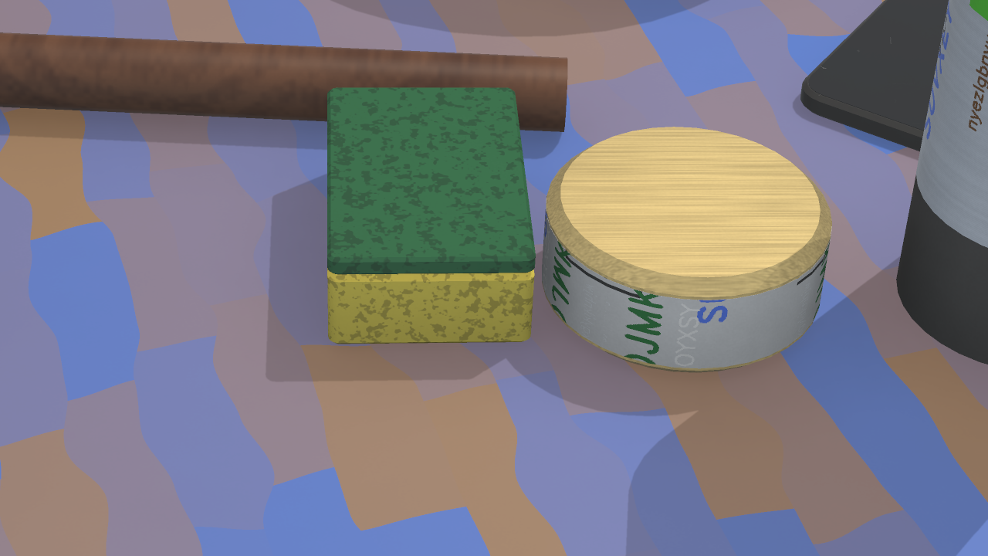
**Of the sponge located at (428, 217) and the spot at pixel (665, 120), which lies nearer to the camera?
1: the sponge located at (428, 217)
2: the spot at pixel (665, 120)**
1

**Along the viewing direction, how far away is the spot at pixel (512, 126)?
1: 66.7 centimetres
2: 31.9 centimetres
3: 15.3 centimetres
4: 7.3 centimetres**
1

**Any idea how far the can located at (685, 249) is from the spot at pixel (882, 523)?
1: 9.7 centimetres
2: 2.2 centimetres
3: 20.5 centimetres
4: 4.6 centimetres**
1

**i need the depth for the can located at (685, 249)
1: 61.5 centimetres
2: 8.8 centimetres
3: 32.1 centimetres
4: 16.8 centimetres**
1

